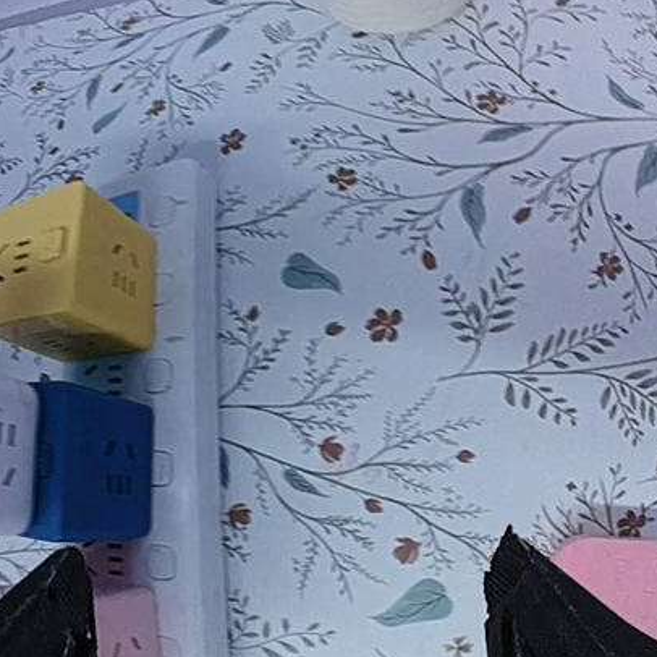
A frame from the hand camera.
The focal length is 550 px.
**Question:** Does the yellow cube near column 70, row 275 appear somewhere other than left of the photo's centre?
**Answer:** no

**Question:** Suppose the yellow cube near column 70, row 275 is slid to the left in the camera's view while the gripper stays still. Relative to the gripper, is the yellow cube near column 70, row 275 moving toward it or away from it?
**Answer:** away from it

